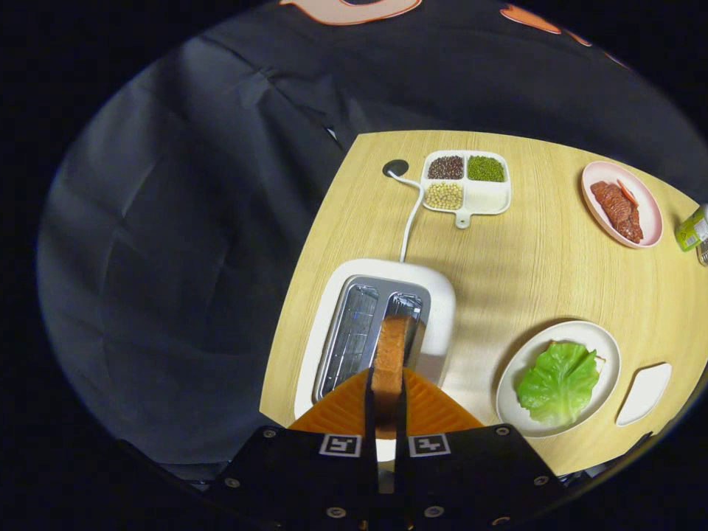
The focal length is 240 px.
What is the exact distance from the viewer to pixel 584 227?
256 millimetres

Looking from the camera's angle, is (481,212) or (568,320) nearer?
(568,320)

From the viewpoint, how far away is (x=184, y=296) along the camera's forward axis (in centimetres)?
59.2

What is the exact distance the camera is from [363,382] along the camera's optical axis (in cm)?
12.0

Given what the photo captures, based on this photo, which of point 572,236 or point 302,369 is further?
point 572,236

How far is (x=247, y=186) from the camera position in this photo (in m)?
0.720

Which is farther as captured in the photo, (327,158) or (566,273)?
(327,158)

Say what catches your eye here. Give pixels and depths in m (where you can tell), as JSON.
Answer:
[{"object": "light wooden table", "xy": [543, 258], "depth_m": 0.284}, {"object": "white two-slot toaster", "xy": [439, 295], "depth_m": 0.187}, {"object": "small bottle", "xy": [698, 225]}, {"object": "pink plate", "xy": [650, 214]}, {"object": "small white tray", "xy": [644, 392]}, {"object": "cream plate", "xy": [605, 346]}]

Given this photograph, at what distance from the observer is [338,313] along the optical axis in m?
0.229

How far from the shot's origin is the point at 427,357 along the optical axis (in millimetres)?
175

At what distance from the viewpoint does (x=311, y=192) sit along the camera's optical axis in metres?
0.867

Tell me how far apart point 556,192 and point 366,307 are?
0.400m

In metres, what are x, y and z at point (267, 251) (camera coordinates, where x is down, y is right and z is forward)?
(-0.060, -0.311, 0.826)

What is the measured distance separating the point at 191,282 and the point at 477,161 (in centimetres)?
80.8

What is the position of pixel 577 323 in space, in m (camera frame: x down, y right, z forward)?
(0.087, 0.295, 0.211)

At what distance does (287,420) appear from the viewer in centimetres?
38.4

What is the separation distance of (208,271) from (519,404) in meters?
0.831

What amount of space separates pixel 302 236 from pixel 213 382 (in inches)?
27.99
